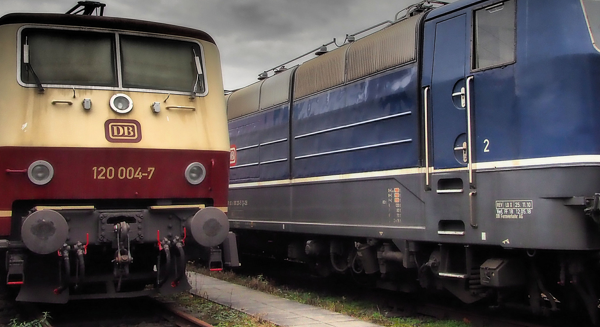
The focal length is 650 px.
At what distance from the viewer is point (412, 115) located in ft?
25.1

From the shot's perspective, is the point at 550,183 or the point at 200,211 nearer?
the point at 550,183

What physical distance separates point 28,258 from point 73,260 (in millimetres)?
488

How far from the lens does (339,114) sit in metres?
9.34

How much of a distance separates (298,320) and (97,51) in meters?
4.10

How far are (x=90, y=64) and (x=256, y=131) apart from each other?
193 inches

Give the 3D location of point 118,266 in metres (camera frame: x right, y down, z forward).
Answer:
(-2.01, 1.14, 7.28)

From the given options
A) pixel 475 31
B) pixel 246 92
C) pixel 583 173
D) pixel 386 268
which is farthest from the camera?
pixel 246 92

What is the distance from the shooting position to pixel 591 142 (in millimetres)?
5665

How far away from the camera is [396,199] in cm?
791

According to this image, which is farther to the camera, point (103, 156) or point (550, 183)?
point (103, 156)

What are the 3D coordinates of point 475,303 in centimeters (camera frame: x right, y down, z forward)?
(238, 190, 865)

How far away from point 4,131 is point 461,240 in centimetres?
502

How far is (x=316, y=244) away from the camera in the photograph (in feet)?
33.0

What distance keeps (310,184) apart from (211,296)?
2.38m

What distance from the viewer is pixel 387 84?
8233 mm

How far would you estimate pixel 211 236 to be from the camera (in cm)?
749

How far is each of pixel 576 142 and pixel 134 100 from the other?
16.2 ft

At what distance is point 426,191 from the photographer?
736 centimetres

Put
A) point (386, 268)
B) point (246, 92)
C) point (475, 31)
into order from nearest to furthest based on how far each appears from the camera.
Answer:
point (475, 31) < point (386, 268) < point (246, 92)

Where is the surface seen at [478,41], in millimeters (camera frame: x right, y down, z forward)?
(1915, -1306, 6815)

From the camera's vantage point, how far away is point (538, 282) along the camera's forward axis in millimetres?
6436

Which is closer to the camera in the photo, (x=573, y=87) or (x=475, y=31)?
(x=573, y=87)
